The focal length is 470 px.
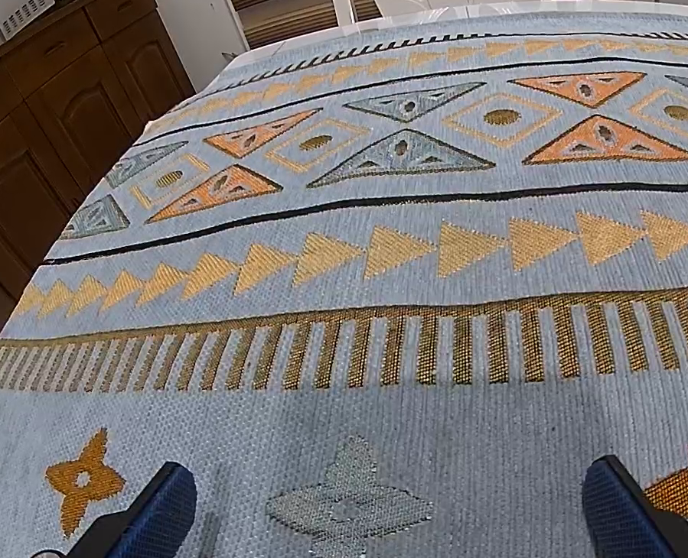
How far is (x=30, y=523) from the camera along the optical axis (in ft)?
0.44

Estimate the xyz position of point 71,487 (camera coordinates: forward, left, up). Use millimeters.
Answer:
(140, 102, -72)

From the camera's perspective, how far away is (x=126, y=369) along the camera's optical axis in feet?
0.57

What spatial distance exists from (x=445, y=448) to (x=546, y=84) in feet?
0.71

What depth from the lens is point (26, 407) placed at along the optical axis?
0.585 feet

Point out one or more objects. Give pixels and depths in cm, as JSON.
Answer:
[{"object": "patterned tablecloth", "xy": [463, 273], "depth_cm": 16.0}]

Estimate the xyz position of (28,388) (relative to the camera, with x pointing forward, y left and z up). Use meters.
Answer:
(0.186, 0.153, -0.047)

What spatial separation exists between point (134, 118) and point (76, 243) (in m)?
1.34

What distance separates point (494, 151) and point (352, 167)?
67 millimetres

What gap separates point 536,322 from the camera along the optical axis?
136 millimetres

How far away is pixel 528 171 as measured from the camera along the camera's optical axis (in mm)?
190

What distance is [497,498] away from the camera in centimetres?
10.3

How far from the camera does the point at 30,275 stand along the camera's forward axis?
988mm

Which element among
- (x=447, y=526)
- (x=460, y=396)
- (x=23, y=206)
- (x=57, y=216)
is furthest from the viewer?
(x=57, y=216)

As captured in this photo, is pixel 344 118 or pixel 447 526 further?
pixel 344 118

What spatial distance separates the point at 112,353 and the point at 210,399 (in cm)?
6.3

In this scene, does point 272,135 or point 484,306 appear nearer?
point 484,306

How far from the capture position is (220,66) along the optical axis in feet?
5.80
